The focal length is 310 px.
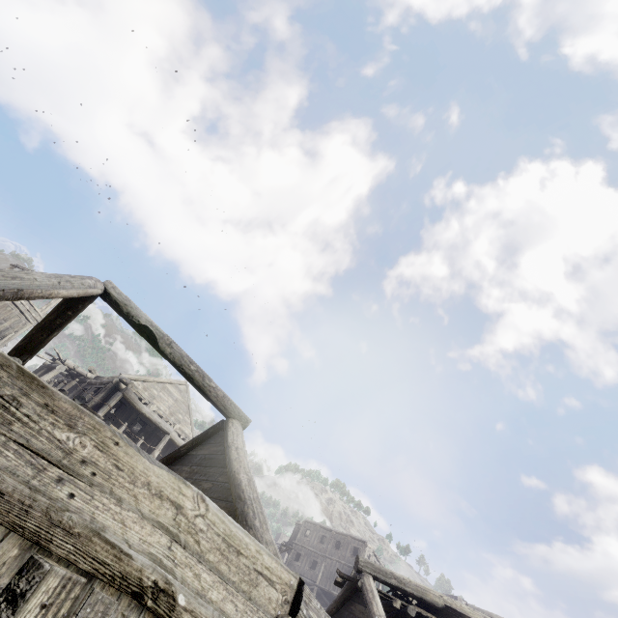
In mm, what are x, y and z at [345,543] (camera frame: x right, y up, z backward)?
(4380, -28323, -37375)

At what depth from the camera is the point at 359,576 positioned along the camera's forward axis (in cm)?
962

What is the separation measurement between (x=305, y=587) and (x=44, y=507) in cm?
261

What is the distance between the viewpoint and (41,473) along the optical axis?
2.27 metres

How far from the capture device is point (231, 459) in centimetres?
593

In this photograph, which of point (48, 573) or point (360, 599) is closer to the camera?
point (48, 573)

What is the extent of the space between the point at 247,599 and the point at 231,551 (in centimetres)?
43

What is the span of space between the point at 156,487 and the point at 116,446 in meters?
0.52

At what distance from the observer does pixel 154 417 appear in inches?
818

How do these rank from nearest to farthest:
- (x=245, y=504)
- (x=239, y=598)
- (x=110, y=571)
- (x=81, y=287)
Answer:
(x=110, y=571)
(x=239, y=598)
(x=245, y=504)
(x=81, y=287)

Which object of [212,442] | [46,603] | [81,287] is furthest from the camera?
[212,442]

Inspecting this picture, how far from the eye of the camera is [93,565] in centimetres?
228

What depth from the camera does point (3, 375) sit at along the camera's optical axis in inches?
92.9

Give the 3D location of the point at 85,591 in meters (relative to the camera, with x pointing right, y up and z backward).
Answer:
(-1.63, -2.06, -2.26)

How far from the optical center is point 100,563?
2311mm

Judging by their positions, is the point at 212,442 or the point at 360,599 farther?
the point at 360,599

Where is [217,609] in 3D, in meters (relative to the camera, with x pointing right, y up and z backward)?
(-0.79, -2.59, -2.66)

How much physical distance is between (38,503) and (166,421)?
22.4 metres

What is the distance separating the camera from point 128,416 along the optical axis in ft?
70.7

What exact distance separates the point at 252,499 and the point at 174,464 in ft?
15.2

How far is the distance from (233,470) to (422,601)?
898cm

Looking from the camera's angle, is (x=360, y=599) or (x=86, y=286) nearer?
(x=86, y=286)

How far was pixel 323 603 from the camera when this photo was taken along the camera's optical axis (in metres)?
35.2
